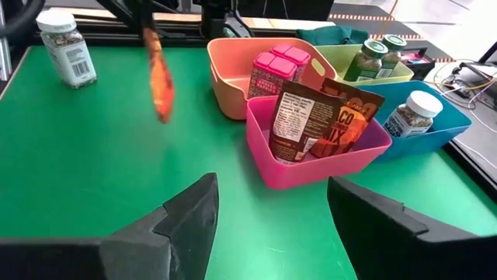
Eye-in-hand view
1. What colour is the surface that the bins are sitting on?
Green
2. Would a 10 centimetres advance of the TCP along its approach vector fall short of the white-capped jar near (411, 113)? Return a boolean.
True
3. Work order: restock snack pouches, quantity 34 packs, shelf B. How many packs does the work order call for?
34 packs
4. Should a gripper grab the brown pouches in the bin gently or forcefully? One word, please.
Gently
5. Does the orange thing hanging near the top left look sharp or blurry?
Rather blurry
6. gripper has to go right for the white-capped jar near (411, 113)? Return a boolean.
True
